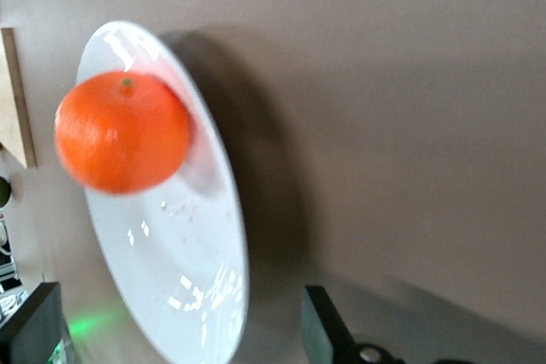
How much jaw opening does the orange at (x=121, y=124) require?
72 millimetres
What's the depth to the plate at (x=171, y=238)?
283 millimetres
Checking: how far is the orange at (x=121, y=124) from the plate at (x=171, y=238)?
110 millimetres
